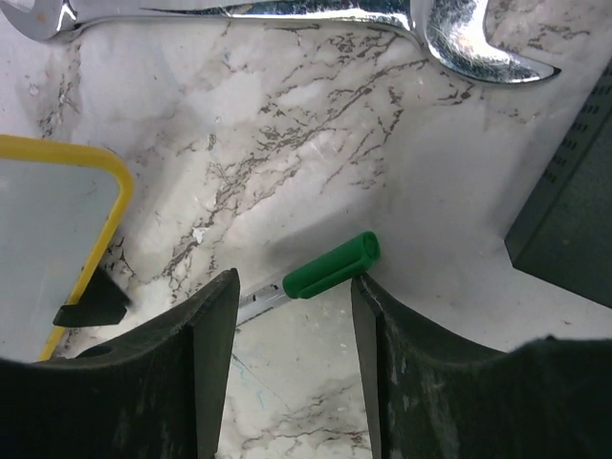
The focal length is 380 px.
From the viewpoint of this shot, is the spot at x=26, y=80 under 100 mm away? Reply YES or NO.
NO
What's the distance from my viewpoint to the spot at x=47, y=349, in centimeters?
21.2 cm
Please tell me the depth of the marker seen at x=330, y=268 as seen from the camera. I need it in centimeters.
14.2 cm
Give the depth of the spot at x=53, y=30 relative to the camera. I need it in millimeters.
159 mm
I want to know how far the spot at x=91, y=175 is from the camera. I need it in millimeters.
135 mm
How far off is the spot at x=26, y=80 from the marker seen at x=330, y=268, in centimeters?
17.5 cm
